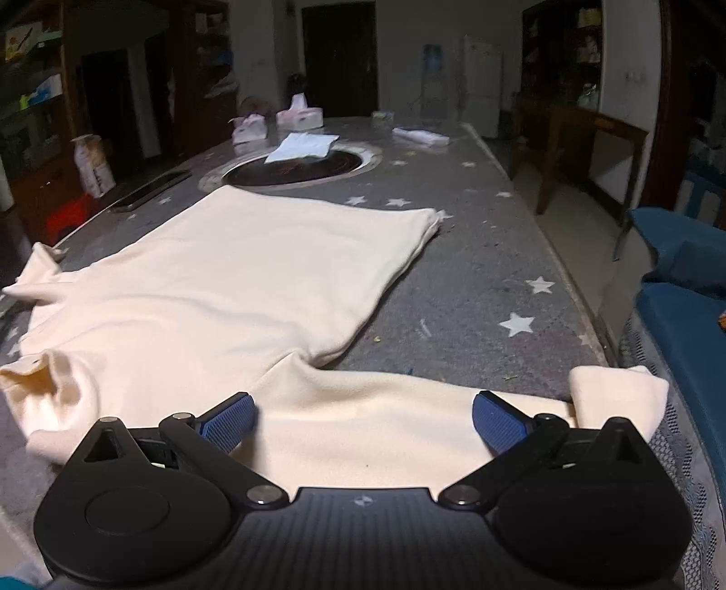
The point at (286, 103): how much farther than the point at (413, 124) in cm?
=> The point at (286, 103) is farther by 284.0 cm.
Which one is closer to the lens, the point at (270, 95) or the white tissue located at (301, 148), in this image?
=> The white tissue located at (301, 148) is closest.
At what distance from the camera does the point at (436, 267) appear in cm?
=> Around 25.5 cm.
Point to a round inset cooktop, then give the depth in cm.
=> (299, 170), 49.8 cm
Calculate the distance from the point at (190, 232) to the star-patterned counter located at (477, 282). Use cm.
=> Somewhere around 27.6 cm.
